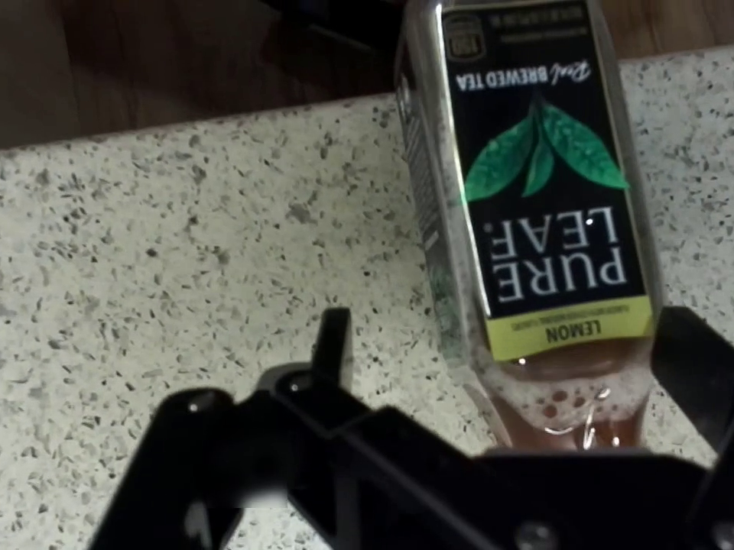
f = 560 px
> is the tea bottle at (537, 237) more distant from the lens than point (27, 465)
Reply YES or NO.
NO.
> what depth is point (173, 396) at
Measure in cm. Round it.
11 cm.
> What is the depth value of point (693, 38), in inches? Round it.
43 in.
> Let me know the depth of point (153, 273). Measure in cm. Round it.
22 cm.
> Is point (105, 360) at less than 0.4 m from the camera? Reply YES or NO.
YES.
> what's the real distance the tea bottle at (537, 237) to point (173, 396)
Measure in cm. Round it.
10 cm.
